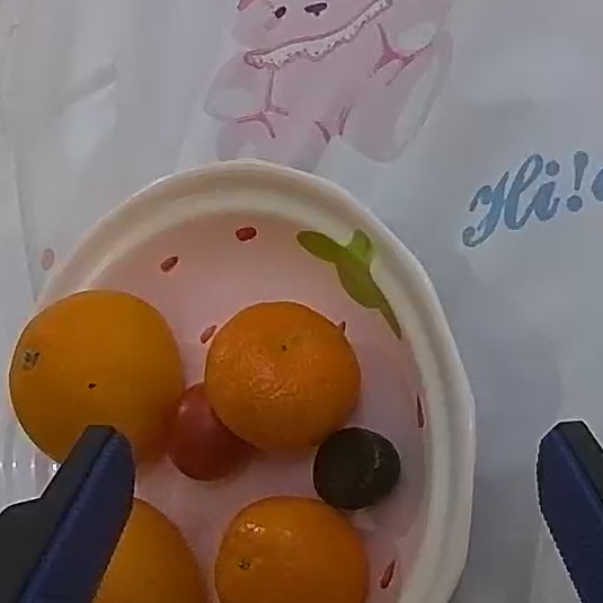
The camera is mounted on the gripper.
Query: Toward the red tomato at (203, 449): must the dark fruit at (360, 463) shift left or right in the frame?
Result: left
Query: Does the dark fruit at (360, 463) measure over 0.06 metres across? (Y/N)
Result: N
